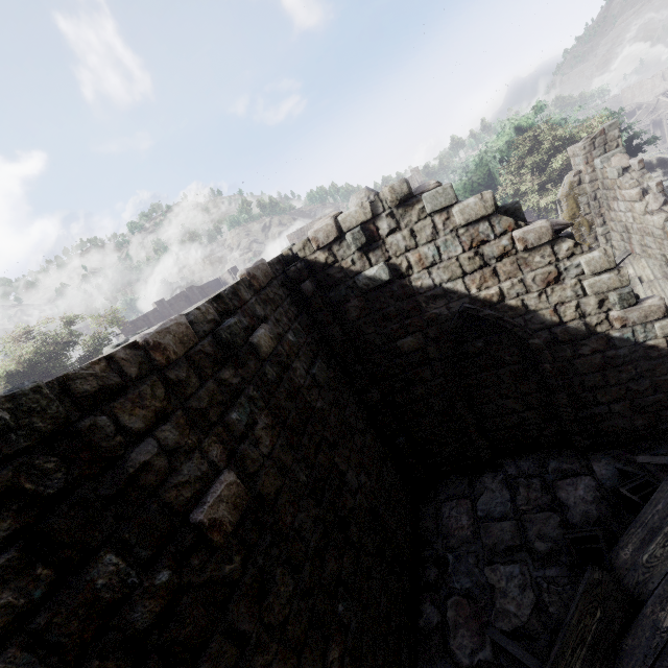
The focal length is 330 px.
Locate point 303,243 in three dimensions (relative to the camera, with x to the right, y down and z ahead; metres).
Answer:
(-0.64, -1.87, 6.90)

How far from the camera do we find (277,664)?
10.5ft

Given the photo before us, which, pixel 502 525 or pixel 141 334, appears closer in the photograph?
pixel 141 334

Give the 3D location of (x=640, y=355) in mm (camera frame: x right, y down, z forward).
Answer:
(5897, 412, 6430)

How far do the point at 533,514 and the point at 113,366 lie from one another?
26.1ft

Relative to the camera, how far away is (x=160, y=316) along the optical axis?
4219 cm

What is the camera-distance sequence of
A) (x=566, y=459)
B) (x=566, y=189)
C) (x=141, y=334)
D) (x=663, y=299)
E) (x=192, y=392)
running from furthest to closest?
1. (x=566, y=189)
2. (x=566, y=459)
3. (x=663, y=299)
4. (x=192, y=392)
5. (x=141, y=334)

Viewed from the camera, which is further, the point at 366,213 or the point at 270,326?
the point at 366,213

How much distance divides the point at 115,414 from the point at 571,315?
24.2 feet

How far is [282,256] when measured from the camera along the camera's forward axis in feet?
22.9

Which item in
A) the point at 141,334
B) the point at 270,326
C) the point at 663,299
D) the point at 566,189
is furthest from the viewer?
the point at 566,189

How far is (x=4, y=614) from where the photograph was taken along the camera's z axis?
5.97 feet

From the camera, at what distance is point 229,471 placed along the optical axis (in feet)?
11.2

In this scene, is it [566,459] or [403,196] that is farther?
[566,459]

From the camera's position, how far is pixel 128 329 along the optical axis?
1555 inches

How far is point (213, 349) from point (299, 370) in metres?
1.97

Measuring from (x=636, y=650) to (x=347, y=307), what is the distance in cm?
671

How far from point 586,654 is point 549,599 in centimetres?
102

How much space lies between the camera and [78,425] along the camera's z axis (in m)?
2.43

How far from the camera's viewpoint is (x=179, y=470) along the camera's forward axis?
3004 mm

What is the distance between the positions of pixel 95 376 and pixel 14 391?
0.57m

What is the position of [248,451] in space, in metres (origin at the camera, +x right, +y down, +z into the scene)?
(-0.99, 1.37, 3.88)

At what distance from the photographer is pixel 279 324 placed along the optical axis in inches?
222
